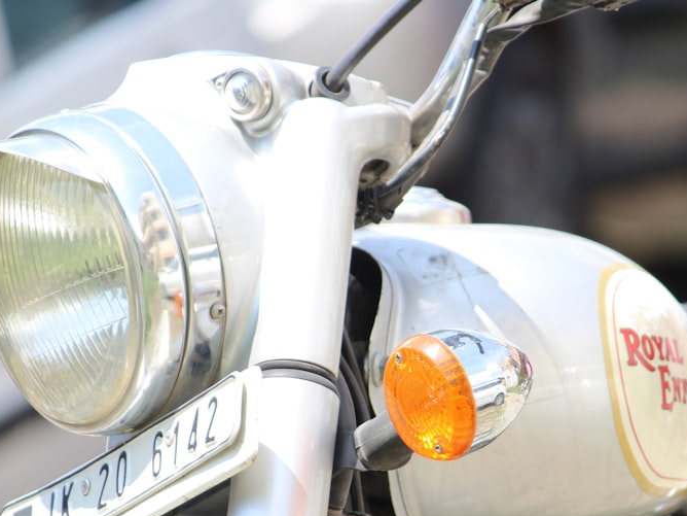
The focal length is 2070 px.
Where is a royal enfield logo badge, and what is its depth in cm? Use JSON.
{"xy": [656, 382], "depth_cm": 153.8}
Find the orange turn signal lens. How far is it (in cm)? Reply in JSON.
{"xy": [430, 399], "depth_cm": 125.7}
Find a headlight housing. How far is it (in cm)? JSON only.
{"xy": [86, 263], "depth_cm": 133.3}
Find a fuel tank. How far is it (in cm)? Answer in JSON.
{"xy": [577, 403], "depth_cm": 148.7}
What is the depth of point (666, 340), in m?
1.56
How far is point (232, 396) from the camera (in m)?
1.26
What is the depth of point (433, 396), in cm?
125.5
